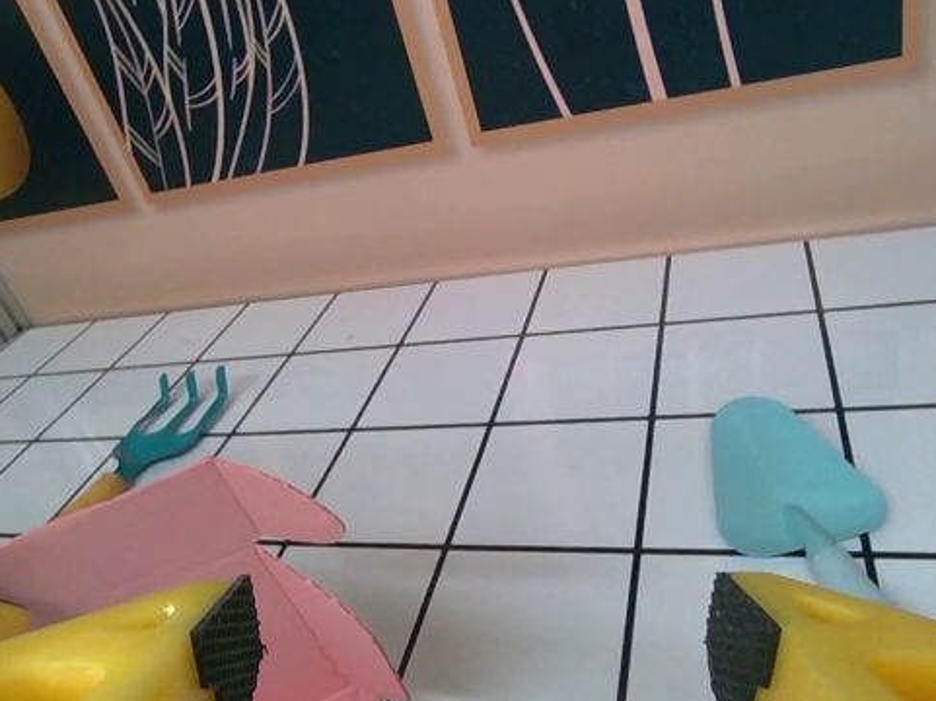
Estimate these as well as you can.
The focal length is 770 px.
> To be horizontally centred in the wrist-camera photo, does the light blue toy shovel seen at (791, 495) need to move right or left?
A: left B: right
A
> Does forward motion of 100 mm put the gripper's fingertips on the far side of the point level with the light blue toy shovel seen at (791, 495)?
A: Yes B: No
B
